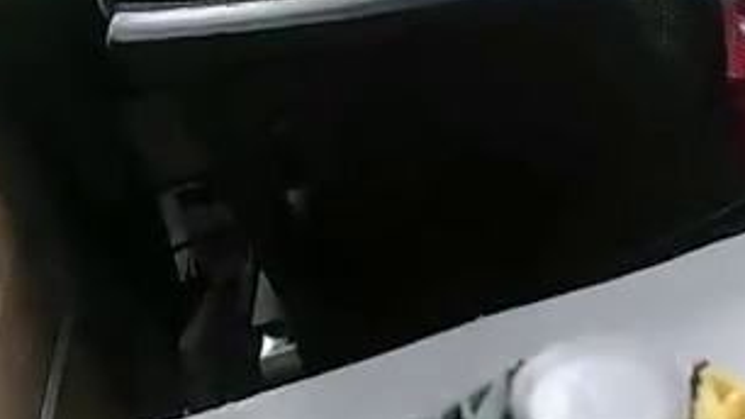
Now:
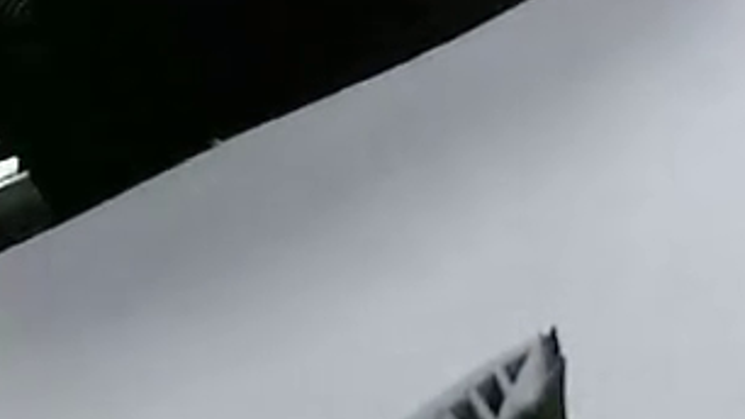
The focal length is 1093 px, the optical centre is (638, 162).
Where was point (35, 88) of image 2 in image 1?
[332, 279]
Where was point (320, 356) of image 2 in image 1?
out of view
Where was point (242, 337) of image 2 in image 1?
out of view
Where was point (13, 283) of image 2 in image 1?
[328, 397]
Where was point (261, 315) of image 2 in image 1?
out of view
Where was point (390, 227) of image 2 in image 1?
hidden
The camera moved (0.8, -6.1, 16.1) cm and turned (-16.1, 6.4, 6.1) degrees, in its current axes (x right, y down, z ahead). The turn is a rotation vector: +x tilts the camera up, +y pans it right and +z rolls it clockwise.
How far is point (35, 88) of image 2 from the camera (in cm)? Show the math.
In image 1: (332, 279)
Lens distortion: small
Corrected for the turn = (332, 279) rotated by (16.1, -6.4, -6.1) degrees = (191, 9)
Parallax in x = 191 - 35 = 156 px
Pixels from centre = 191 - 638 = -447 px
Depth = (focal length * move right - pixels from centre * move ahead) / parallax = (1093 * 0.8 - (-447) * 16.1) / 156 = (874.4 - (-7196.7)) / 156 = 8071.1 / 156 = 51.7 cm
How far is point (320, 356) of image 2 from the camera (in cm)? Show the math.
In image 1: out of view, so can't triangulate
Estimated depth ~ 35.5 cm
